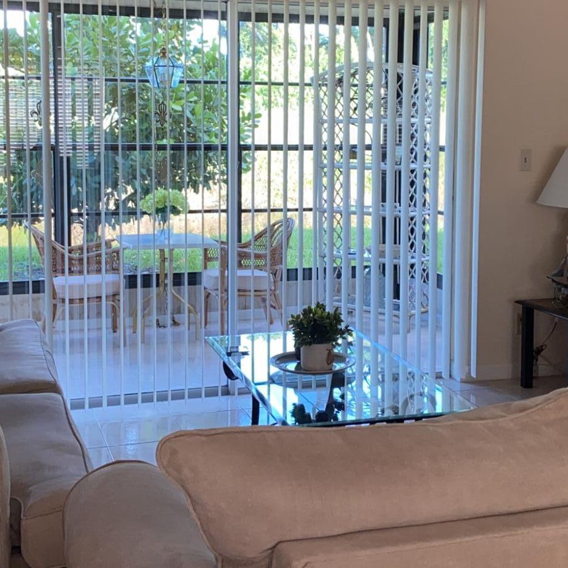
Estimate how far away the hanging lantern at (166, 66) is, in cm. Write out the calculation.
Edge pixels: (177, 59), (151, 86)
Real size ≈ 17.1 cm
Apparent size = √((177 − 151)² + (86 − 59)²) = 37 px
Focal length ≈ 950 px
Depth = focal length × real size ÷ apparent size = 950 × 17.1 ÷ 37 = 439.1 cm
